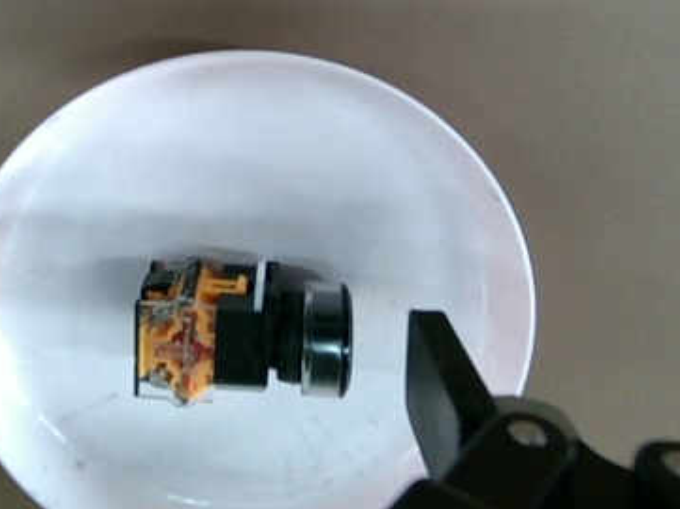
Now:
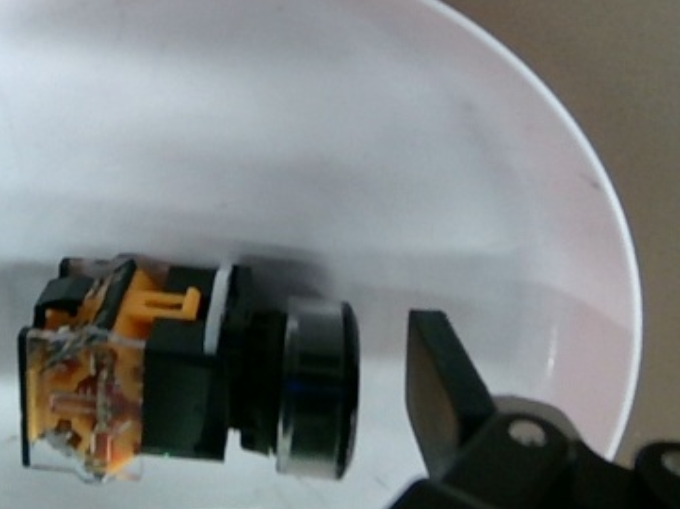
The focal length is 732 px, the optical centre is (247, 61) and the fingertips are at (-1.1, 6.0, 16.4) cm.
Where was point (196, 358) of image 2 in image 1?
[249, 315]
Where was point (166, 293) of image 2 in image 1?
[224, 279]
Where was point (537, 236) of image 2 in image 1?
[464, 235]
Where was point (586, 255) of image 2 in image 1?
[497, 248]
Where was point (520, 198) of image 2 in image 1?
[451, 210]
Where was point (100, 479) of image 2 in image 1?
[185, 404]
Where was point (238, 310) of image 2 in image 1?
[273, 286]
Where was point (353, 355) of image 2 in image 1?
[348, 315]
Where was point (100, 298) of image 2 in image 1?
[182, 283]
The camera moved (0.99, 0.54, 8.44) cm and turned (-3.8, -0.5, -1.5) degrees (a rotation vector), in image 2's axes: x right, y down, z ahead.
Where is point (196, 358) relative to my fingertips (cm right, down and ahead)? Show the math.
In image 1: (249, 315)
Lens distortion: small
Corrected for the turn = (249, 315) rotated by (3.8, 0.5, 1.5) degrees = (249, 262)
Parallax in y = 262 - 358 = -96 px
Pixels from centre = 262 - 61 = 201 px
Depth = (focal length * move down - pixels from centre * move ahead) / parallax = (732 * 0.54 - 201 * 8.44) / (-96) = (395.28 - 1696.44) / (-96) = -1301.16 / (-96) = 13.6 cm
Right of the camera = (x - centre x) * depth / focal length = (196 - 247) * 13.6 / 732 = -0.9 cm
Down from the camera = (y - centre y) * depth / focal length = (358 - 61) * 13.6 / 732 = 5.5 cm
From the fingertips = (right, down, depth) - fingertips = (-0.9, 5.5, 13.6) - (-1.1, 6.0, 16.4) = (0.2, -0.5, -2.8) cm
Between the fingers? maybe
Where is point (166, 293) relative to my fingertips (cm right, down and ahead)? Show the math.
In image 1: (224, 279)
Lens distortion: small
Corrected for the turn = (224, 279) rotated by (3.8, 0.5, 1.5) degrees = (226, 226)
Parallax in y = 226 - 293 = -67 px
Pixels from centre = 226 - 61 = 165 px
Depth = (focal length * move down - pixels from centre * move ahead) / parallax = (732 * 0.54 - 165 * 8.44) / (-67) = (395.28 - 1392.6) / (-67) = -997.32 / (-67) = 14.9 cm
Right of the camera = (x - centre x) * depth / focal length = (166 - 247) * 14.9 / 732 = -1.6 cm
Down from the camera = (y - centre y) * depth / focal length = (293 - 61) * 14.9 / 732 = 4.7 cm
From the fingertips = (right, down, depth) - fingertips = (-1.6, 4.7, 14.9) - (-1.1, 6.0, 16.4) = (-0.5, -1.3, -1.5) cm
Between the fingers? maybe
